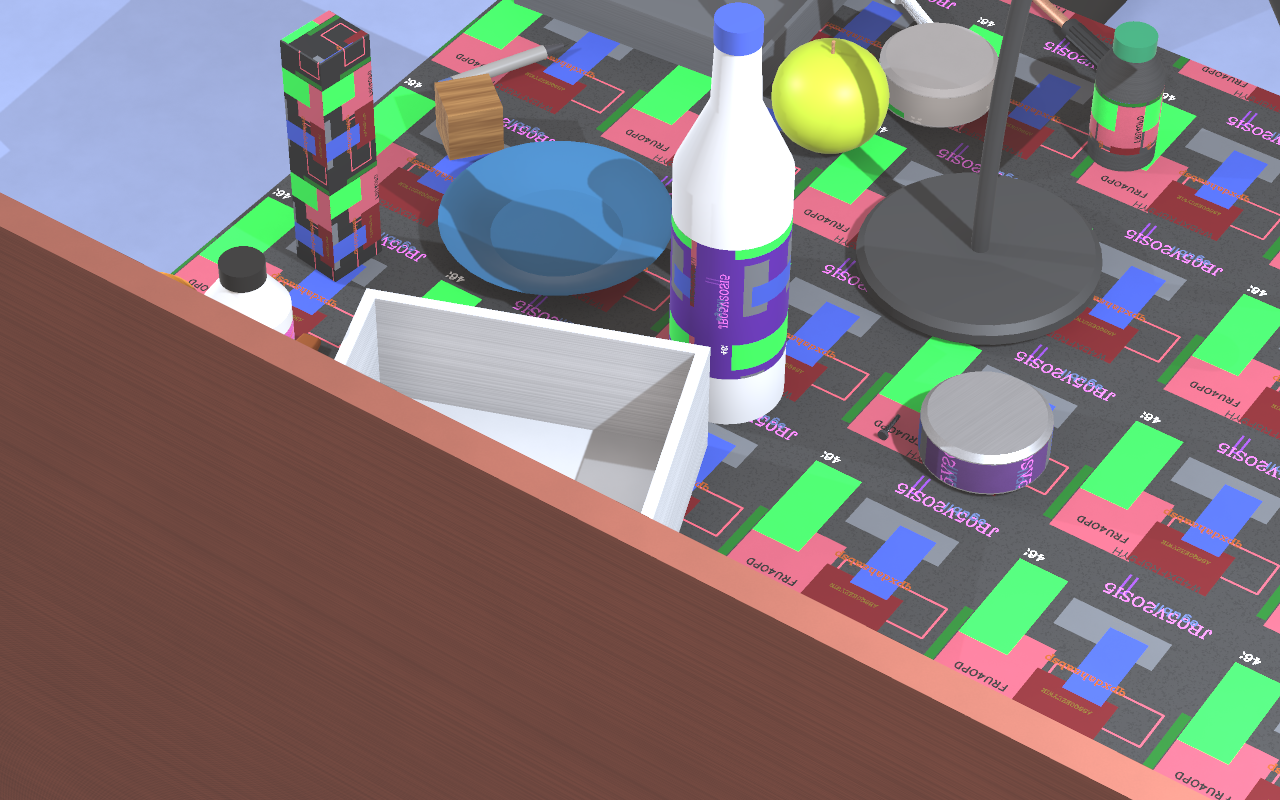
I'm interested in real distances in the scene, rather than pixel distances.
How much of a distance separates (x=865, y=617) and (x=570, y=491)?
20.34 inches

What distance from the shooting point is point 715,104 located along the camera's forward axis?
6.824 feet

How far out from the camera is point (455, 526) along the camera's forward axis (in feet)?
5.50

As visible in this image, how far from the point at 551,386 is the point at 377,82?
4.886 ft

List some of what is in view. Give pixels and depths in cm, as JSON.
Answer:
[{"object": "block", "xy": [469, 116], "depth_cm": 239.5}, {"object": "can", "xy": [939, 74], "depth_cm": 243.5}]

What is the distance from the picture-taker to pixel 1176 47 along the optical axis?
12.106ft

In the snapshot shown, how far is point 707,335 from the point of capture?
85.68 inches

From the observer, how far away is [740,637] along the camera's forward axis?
5.225ft

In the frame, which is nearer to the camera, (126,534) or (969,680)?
(969,680)

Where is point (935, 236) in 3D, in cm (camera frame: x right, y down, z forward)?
(20.1, -11.1, 233.5)

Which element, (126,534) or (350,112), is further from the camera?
(350,112)

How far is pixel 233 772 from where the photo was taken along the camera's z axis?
1.95 m

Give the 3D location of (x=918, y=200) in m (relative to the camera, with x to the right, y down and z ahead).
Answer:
(0.192, -0.137, 2.362)

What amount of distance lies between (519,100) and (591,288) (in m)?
0.23

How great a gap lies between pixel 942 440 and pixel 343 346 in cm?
38.2

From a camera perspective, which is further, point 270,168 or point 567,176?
point 270,168

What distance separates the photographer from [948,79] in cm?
243.1

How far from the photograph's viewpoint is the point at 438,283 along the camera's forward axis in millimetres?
2323
